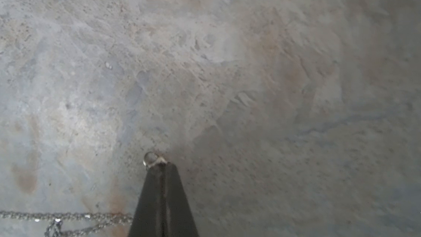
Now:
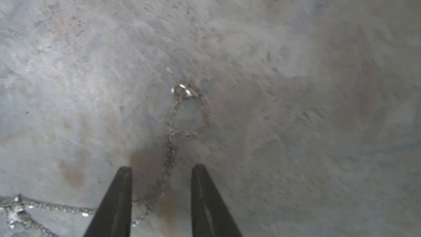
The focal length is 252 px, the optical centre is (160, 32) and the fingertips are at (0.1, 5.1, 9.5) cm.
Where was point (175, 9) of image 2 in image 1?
[110, 9]
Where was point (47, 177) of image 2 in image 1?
[1, 183]
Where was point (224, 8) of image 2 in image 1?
[152, 3]
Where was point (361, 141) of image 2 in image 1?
[295, 121]
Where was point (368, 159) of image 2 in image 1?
[305, 139]
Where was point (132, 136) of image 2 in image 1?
[79, 133]
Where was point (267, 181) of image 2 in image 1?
[211, 170]
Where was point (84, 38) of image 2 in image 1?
[32, 41]
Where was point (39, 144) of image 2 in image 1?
out of view
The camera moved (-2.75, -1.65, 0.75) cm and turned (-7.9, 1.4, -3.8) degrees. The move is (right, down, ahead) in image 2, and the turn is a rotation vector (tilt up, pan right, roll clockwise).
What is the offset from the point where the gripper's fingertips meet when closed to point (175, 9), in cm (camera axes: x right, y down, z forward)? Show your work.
In image 1: (110, 9)
Lens distortion: small
Corrected for the turn = (110, 9) rotated by (7.9, -1.4, 3.8) degrees = (105, -31)
Parallax in x = 105 − 175 = -70 px
Pixels from centre = 105 − 160 = -55 px
Depth = (focal length × move right − pixels from centre × move ahead) ÷ parallax = (252 × (-2.75) − (-55) × 0.75) ÷ (-70) = (-693 − (-41.25)) ÷ (-70) = -651.75 ÷ (-70) = 9.3 cm
Right of the camera = (x − centre x) × depth ÷ focal length = (175 − 160) × 9.3 ÷ 252 = 0.6 cm
Down from the camera = (y − centre y) × depth ÷ focal length = (9 − 32) × 9.3 ÷ 252 = -0.8 cm
From the fingertips = (right, down, depth) − fingertips = (0.6, -0.8, 9.3) − (0.1, 5.1, 9.5) = (0.5, -5.9, -0.2) cm
Is that point where the fingertips would close? no
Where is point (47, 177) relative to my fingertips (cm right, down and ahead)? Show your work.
In image 1: (1, 183)
Lens distortion: small
Corrected for the turn = (1, 183) rotated by (7.9, -1.4, 3.8) degrees = (-5, 131)
Parallax in x = -5 − 47 = -52 px
Pixels from centre = -5 − 160 = -165 px
Depth = (focal length × move right − pixels from centre × move ahead) ÷ parallax = (252 × (-2.75) − (-165) × 0.75) ÷ (-52) = (-693 − (-123.75)) ÷ (-52) = -569.25 ÷ (-52) = 10.9 cm
Right of the camera ≈ -4.9 cm
Down from the camera ≈ 5.8 cm
From the fingertips = (right, down, depth) − fingertips = (-4.9, 5.8, 10.9) − (0.1, 5.1, 9.5) = (-5.0, 0.7, 1.4) cm
Is that point where the fingertips would close? maybe
